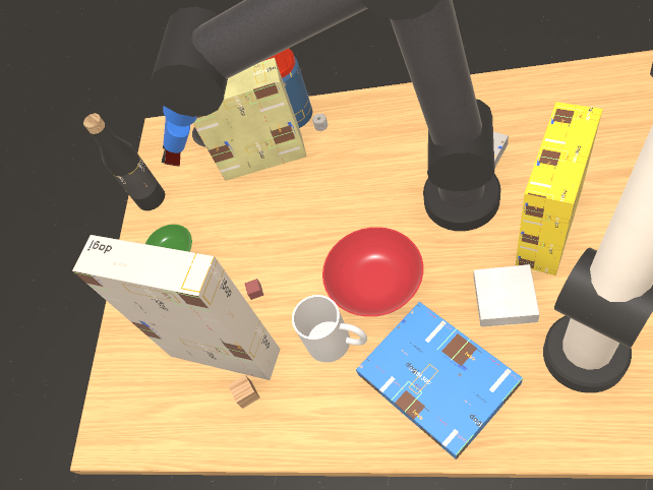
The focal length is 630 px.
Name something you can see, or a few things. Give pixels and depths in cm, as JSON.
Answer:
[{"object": "cube", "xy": [243, 391], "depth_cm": 96.2}, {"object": "box", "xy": [439, 378], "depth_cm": 91.9}, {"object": "bowl", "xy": [372, 271], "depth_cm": 105.6}]

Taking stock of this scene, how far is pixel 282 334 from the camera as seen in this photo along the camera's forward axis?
40.71 inches

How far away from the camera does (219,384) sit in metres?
1.01

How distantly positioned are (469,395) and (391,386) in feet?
0.36

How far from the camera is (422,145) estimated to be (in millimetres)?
1173

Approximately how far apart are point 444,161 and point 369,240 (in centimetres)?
20.7

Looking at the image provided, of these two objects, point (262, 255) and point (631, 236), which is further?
point (262, 255)

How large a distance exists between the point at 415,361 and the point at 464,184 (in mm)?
276

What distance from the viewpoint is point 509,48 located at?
236.0 centimetres

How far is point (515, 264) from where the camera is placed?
3.339ft

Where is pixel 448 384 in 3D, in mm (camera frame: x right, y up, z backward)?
(175, -201, -913)

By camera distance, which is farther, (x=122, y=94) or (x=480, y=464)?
(x=122, y=94)

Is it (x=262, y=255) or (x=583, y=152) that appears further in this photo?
(x=262, y=255)

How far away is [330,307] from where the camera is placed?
3.181ft

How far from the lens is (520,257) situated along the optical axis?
990 mm

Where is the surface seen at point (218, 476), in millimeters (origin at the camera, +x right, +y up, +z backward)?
(-308, -660, -1767)

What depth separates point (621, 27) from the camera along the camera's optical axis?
2.30 meters

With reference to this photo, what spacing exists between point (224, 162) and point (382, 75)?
4.561ft
